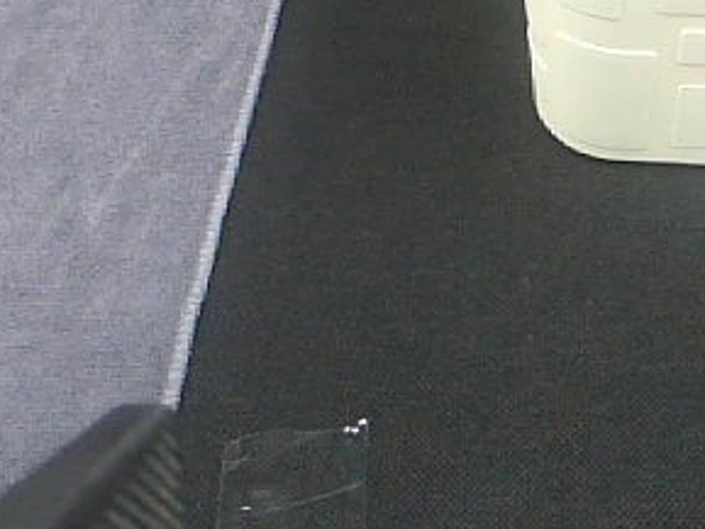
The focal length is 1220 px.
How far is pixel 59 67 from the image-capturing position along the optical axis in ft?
1.618

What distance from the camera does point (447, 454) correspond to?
38.4 centimetres

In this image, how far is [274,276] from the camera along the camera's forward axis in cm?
42.8

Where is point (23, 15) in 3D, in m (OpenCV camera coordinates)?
(-0.131, -0.101, 0.511)

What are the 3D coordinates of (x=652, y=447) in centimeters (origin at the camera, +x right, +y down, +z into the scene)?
(9.3, 5.7, 37.8)

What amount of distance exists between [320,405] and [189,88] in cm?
15.0

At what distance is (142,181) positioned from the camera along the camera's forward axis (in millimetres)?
456

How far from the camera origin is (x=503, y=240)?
0.427m

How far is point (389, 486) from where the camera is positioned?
0.380 m

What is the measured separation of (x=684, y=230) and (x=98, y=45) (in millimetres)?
242

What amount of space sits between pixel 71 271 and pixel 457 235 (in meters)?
0.132

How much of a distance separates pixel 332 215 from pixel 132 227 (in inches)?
2.75

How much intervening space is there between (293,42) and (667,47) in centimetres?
17.2

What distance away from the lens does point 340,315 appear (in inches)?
16.38

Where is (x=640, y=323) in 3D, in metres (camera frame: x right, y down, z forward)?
(0.096, 0.020, 0.403)

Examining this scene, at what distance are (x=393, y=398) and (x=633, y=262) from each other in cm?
9.6

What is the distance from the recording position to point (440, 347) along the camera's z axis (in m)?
0.406

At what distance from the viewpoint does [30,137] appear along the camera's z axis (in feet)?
1.552
